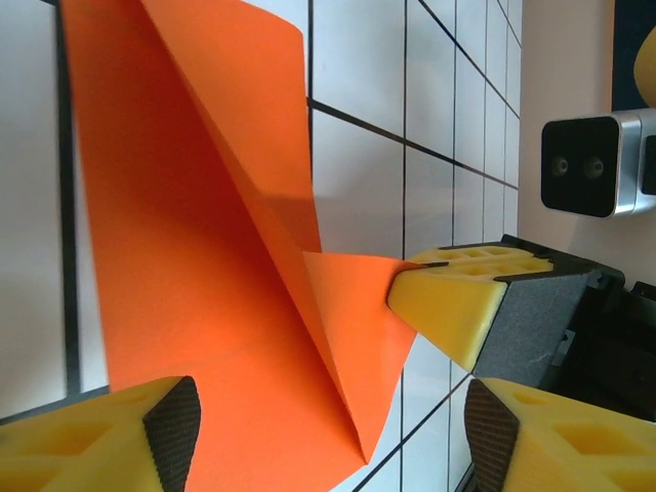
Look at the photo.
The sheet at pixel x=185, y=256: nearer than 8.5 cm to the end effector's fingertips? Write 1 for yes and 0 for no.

1

